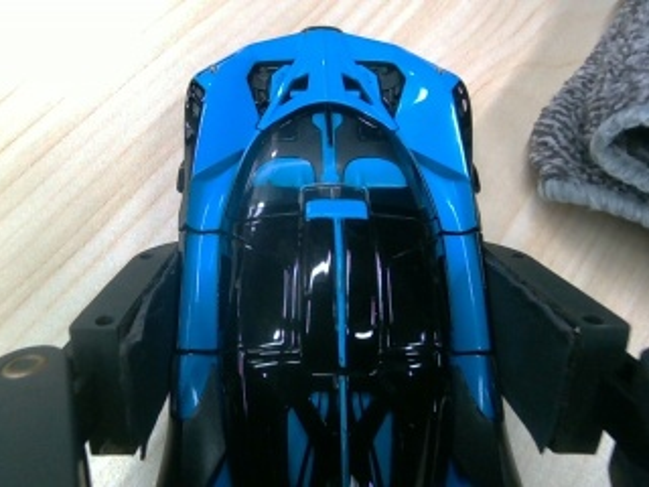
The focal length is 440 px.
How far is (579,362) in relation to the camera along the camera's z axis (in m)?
0.07

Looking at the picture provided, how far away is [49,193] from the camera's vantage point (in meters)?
0.12

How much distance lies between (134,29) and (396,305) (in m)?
0.12

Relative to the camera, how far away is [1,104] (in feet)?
0.40

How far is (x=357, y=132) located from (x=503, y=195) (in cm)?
5.7

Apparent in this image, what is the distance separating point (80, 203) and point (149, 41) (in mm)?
57

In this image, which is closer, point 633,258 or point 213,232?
point 213,232

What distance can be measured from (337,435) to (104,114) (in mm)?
110

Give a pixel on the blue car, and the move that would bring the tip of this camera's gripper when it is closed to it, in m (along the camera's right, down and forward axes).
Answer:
[331, 203], offset (0.002, -0.015, -0.031)

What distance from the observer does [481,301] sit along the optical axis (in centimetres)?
8.5

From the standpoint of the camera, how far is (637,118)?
9.6cm

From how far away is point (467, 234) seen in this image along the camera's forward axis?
0.09 metres

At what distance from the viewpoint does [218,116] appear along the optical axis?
0.09m

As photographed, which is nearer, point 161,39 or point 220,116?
point 220,116

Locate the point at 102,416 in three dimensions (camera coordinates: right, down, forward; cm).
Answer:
(-3.4, 2.6, 6.3)

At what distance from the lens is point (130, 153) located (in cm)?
12.1

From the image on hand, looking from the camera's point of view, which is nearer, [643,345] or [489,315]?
[489,315]

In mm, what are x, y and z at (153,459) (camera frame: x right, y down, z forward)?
(-35, 44, 86)
